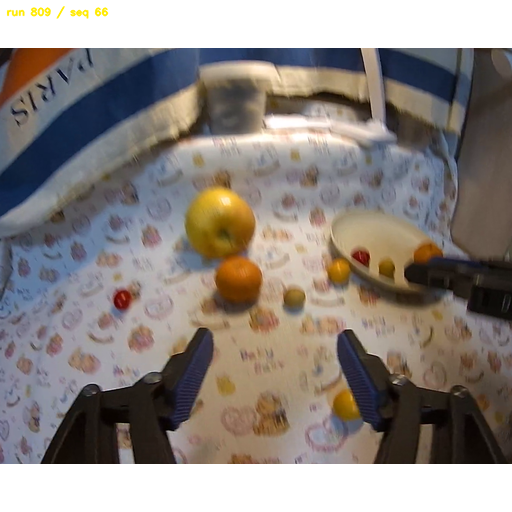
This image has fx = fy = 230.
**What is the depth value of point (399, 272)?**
Roughly 0.281m.

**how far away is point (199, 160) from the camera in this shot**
Roughly 0.279m.

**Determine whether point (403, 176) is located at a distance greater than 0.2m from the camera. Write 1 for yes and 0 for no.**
1

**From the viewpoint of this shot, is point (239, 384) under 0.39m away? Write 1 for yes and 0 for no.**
1

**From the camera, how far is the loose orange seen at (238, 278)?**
Roughly 0.231m from the viewpoint.

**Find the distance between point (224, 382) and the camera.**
Roughly 0.180m from the viewpoint.

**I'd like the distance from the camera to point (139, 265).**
Roughly 0.301m from the viewpoint.

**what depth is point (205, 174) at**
It's about 0.294m away.

